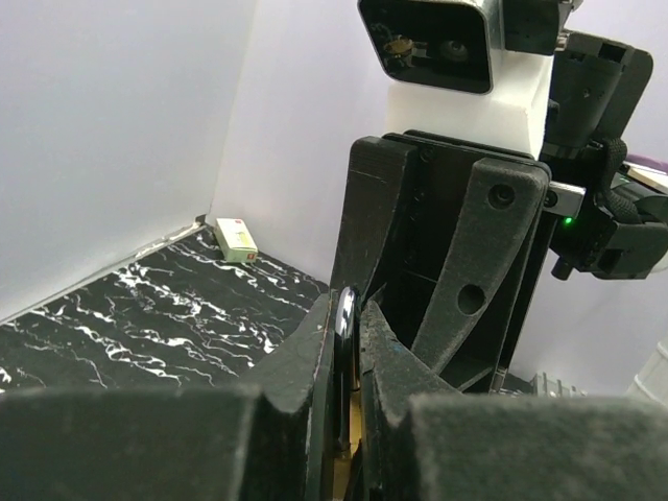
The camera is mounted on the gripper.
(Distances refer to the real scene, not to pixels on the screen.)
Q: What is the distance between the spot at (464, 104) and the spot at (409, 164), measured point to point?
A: ~30 millimetres
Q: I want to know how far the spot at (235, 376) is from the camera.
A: About 617 millimetres from the camera.
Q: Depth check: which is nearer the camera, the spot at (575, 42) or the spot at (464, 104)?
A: The spot at (464, 104) is nearer.
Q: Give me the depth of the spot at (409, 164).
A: 148 millimetres from the camera.
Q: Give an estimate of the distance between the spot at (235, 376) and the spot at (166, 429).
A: They're about 618 millimetres apart.
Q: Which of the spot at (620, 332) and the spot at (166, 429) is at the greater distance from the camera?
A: The spot at (620, 332) is deeper.
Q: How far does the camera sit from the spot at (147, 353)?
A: 606 millimetres or so.
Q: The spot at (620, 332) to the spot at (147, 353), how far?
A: They're about 762 millimetres apart.
